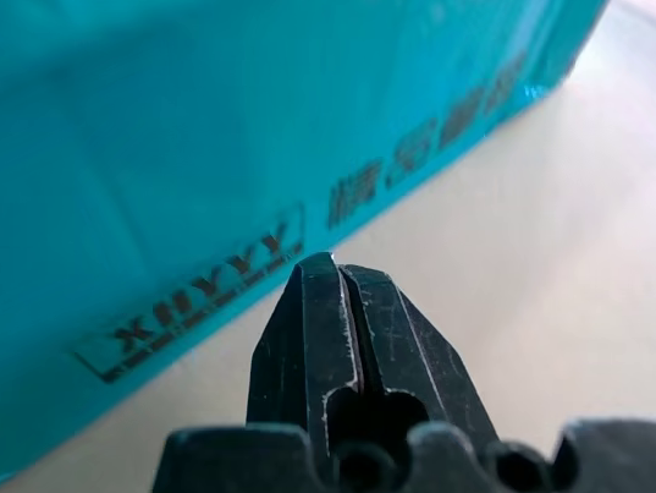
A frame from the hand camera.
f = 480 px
In this image, the depth of point (415,202) is roughly 20.9 centimeters.
The vector from point (216,311) to point (397,360) has a length of 9.4 centimeters.
Measured point to point, point (380,207) and point (551,75) are 11.5 centimeters apart.
The estimated depth of point (397,360) from the camera is 6.7 centimeters.
Point (597,315) lies at roughly 18.2 centimeters from the camera.
Of point (551,75) and point (216,311), the more distant from the viewpoint is point (551,75).
